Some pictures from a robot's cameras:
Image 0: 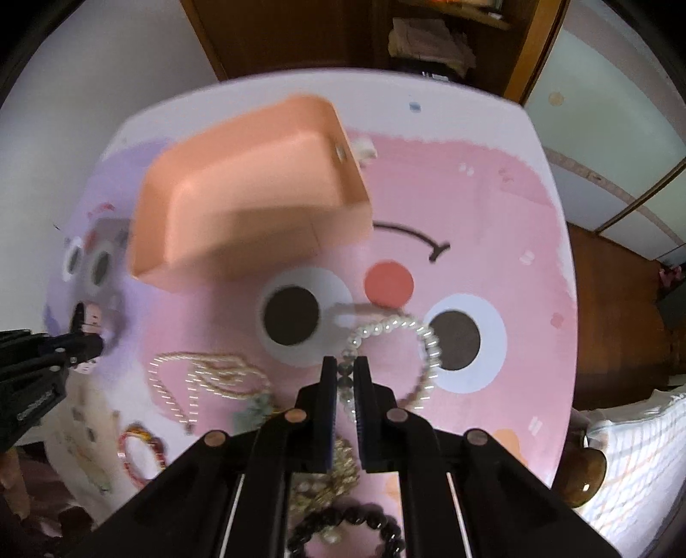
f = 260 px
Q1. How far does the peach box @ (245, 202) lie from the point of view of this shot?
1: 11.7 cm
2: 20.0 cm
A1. 2

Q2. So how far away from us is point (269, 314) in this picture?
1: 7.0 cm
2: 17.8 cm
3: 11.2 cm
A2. 2

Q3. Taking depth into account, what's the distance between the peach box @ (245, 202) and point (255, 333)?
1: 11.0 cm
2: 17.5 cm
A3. 1

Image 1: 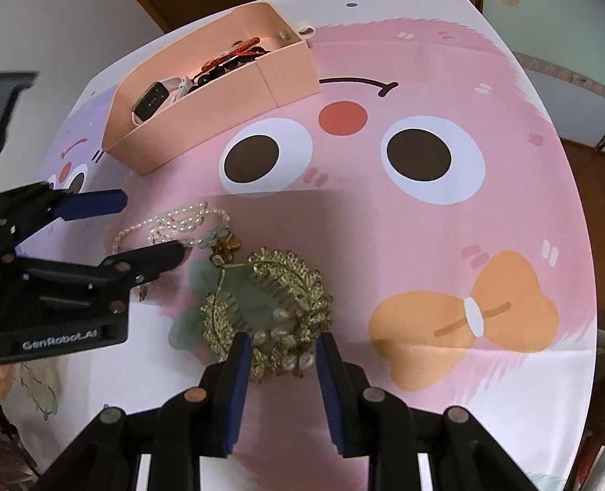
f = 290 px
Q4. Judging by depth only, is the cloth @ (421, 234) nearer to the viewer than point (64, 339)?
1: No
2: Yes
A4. 1

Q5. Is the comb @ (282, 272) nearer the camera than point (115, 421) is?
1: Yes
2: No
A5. 2

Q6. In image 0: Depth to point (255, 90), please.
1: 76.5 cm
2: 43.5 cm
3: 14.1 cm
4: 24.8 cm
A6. 4

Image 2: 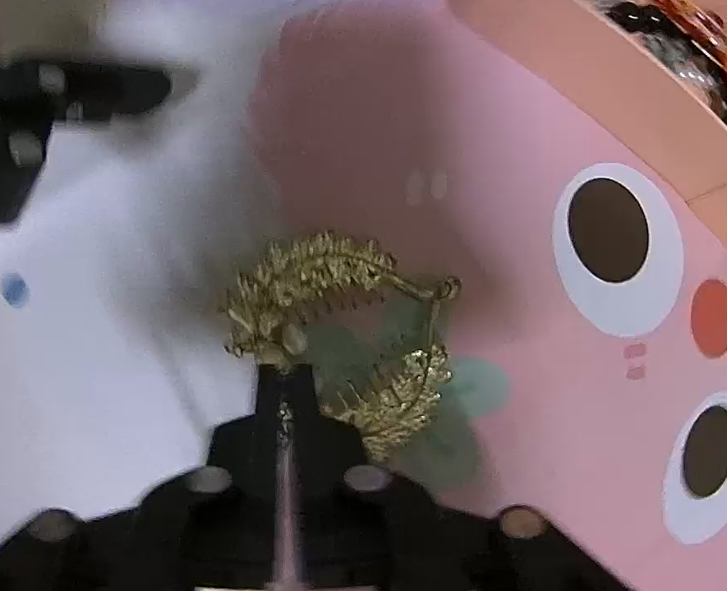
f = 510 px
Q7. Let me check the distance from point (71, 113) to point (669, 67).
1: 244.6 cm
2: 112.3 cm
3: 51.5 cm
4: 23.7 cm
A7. 4

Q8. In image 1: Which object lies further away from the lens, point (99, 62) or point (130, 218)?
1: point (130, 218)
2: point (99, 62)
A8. 2

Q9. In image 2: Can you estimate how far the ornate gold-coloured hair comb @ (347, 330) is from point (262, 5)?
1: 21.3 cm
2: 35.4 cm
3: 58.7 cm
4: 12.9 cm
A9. 4

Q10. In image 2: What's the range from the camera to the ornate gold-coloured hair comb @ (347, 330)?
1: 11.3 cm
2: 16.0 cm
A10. 2

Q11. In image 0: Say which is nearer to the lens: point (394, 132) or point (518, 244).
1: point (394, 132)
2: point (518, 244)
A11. 2

